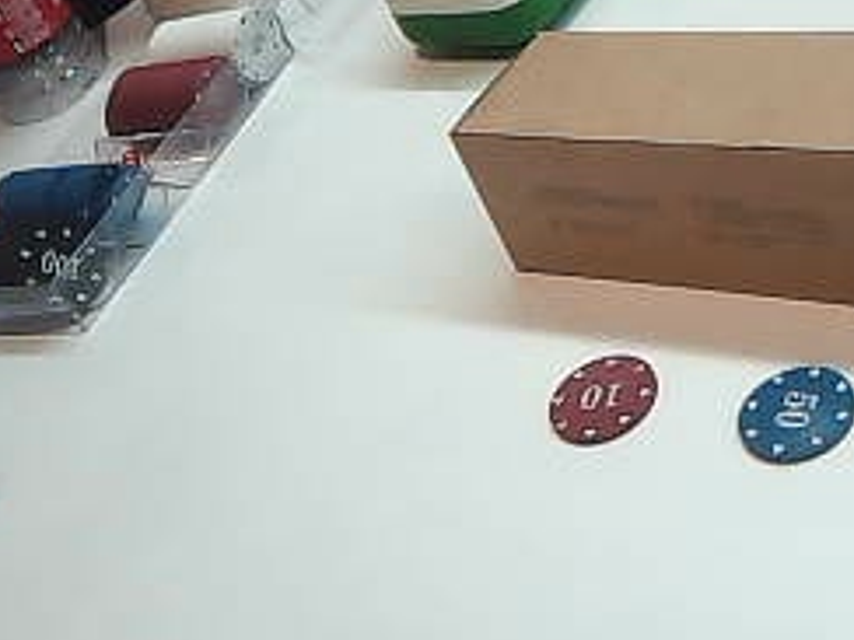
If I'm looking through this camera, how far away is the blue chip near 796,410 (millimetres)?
501mm
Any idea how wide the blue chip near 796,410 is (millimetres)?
37mm
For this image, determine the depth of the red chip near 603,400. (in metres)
0.537m
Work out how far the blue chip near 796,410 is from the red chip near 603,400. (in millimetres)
72mm
